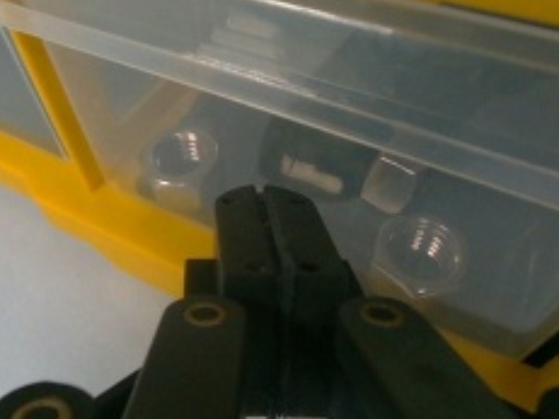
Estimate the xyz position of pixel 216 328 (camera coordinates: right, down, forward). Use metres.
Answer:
(-0.008, 0.016, 0.069)

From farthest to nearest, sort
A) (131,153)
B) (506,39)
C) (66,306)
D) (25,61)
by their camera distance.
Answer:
1. (66,306)
2. (131,153)
3. (25,61)
4. (506,39)

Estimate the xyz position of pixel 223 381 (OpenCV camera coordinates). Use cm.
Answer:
(-0.6, 2.0, 6.0)

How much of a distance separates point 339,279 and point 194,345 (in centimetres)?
2.5

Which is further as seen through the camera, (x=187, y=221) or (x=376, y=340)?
(x=187, y=221)

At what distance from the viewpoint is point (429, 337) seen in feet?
0.230

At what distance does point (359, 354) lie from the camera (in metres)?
0.067

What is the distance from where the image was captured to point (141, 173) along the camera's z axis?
0.141 meters

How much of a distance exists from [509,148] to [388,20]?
25 millimetres

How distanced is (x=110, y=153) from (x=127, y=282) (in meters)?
0.045

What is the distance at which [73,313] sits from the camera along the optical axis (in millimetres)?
156

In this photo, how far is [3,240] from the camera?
0.171 metres

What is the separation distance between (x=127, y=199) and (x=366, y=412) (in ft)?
0.342

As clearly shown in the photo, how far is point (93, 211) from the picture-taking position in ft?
0.484

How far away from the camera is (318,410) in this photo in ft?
0.278

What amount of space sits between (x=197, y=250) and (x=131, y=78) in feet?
0.153

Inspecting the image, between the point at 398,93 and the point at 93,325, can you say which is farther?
the point at 93,325

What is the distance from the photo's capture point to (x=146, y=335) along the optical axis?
153mm

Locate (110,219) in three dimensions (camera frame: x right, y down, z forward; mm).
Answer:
(-49, 3, 146)

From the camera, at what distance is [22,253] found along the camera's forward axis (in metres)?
0.168

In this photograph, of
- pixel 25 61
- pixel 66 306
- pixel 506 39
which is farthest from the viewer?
pixel 66 306

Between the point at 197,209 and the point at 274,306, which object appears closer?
the point at 274,306

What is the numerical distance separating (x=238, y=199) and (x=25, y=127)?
0.090m
